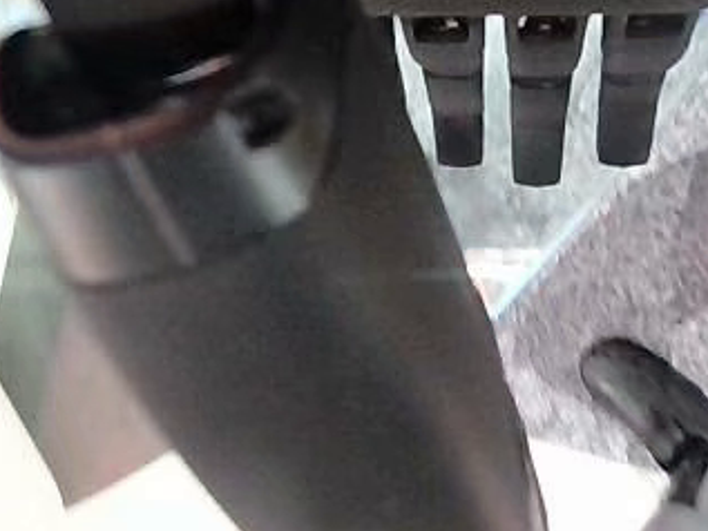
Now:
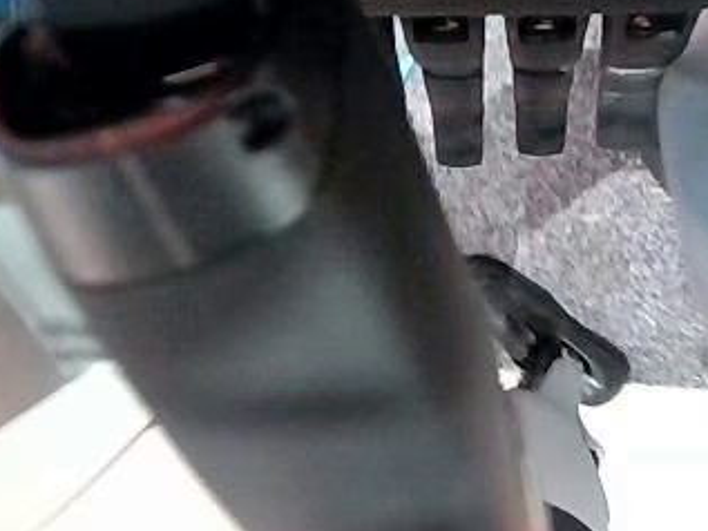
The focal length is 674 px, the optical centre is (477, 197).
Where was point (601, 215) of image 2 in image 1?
out of view
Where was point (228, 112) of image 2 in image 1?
on the gripper
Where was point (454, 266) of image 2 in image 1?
on the gripper
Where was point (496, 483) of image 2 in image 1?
on the gripper
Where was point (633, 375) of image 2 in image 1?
out of view
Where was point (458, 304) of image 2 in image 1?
on the gripper
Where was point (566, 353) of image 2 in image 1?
out of view
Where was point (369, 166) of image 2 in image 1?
on the gripper
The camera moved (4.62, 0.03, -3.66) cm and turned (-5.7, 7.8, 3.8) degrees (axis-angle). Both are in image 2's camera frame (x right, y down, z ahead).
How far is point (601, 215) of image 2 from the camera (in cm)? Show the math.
Match in image 1: out of view, so can't triangulate
Estimated depth ≈ 59.6 cm
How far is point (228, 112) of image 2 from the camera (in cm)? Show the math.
Match in image 1: it moves with the camera, so can't triangulate
Estimated depth ≈ 5.2 cm
